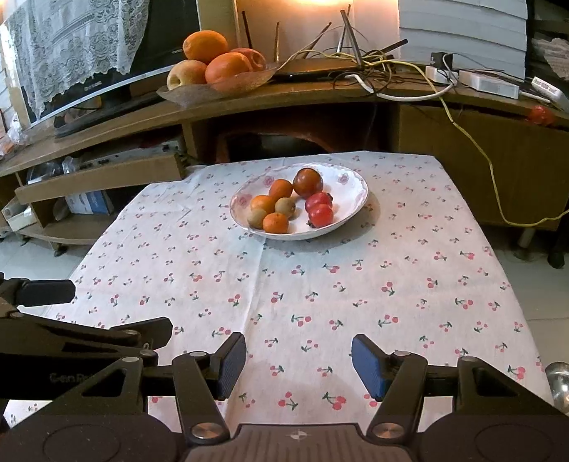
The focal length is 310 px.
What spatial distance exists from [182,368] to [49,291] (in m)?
0.179

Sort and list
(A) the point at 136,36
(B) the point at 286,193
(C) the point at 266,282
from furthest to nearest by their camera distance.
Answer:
(A) the point at 136,36 → (B) the point at 286,193 → (C) the point at 266,282

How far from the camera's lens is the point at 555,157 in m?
0.446

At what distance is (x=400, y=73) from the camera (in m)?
0.657

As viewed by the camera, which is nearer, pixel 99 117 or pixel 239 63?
pixel 239 63

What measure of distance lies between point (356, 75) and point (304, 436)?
592 millimetres

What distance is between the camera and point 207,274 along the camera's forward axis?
0.353 meters

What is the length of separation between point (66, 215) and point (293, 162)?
0.840 meters

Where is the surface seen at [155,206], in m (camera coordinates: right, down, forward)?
(-0.228, -0.047, 0.511)

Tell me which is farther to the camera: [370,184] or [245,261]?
[370,184]

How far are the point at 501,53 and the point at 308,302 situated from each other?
0.893 m

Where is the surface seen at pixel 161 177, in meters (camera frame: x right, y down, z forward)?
(-0.249, -0.113, 0.588)

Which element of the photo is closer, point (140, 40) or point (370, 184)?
point (370, 184)

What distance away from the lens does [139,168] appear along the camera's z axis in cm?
58.7

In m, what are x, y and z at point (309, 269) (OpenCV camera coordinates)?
(0.027, 0.042, 0.334)

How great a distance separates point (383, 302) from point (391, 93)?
38.5 centimetres

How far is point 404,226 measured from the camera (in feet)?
1.205

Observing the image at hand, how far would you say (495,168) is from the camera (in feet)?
1.626

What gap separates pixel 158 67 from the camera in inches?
27.00

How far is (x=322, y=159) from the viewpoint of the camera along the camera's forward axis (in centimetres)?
54.7

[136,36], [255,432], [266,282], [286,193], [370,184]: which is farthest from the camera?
[136,36]

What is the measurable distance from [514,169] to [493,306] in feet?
1.329

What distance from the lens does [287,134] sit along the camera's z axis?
0.601 metres
